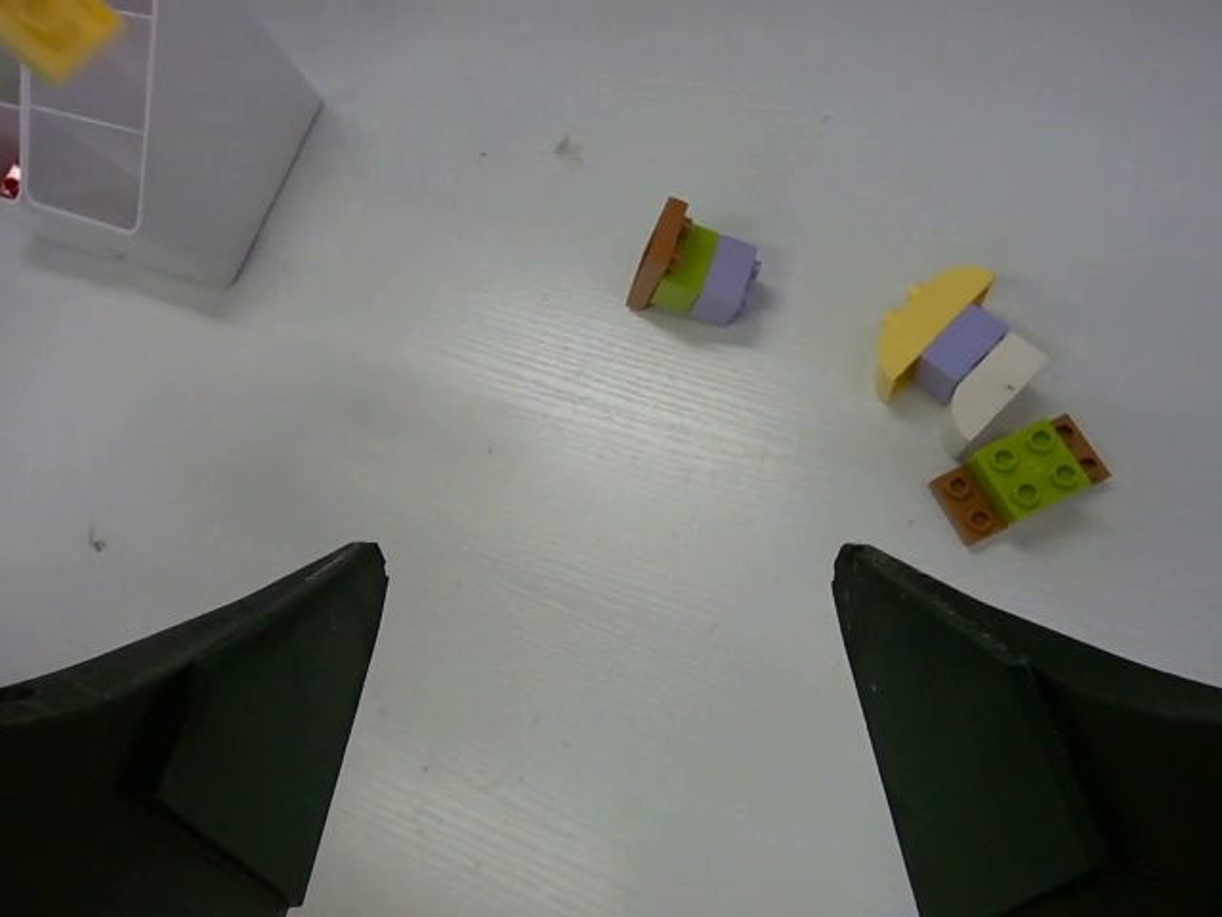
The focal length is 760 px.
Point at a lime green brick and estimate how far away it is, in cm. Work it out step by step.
Pixel: (1028, 469)
Edge pixels: (985, 491), (1070, 451)
Size in the image = √((1070 − 985)² + (491 − 451)²) = 94 px
Real size ≈ 3.5 cm
Depth = focal length × real size / size in the image = 760 × 3.5 / 94 = 28.3 cm
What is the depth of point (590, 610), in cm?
35.4
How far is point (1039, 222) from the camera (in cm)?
34.6
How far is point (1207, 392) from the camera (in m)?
0.31
